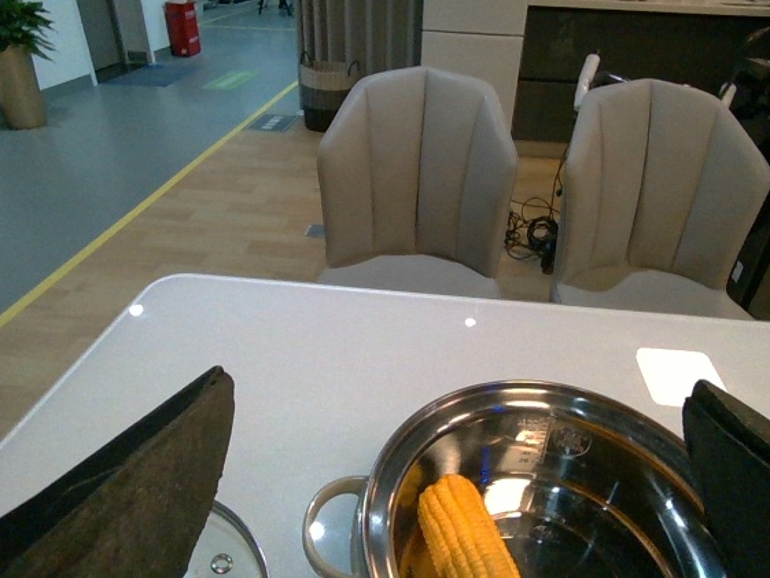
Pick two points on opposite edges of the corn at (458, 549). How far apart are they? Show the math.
True size ≈ 4.5 cm
Edge pixels: (433, 562), (497, 530)
Size in pixels = √((497 − 433)² + (562 − 530)²) = 72 px
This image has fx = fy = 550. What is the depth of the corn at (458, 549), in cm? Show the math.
Distance = focal length × true size / size in pixels = 550 × 4.5 / 72 = 34.4 cm
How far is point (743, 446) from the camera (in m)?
0.08
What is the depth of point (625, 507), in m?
0.40
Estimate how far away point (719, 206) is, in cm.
128.6
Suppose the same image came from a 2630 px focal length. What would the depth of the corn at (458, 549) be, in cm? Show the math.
Distance = focal length × true size / size in pixels = 2630 × 4.5 / 72 = 164.4 cm
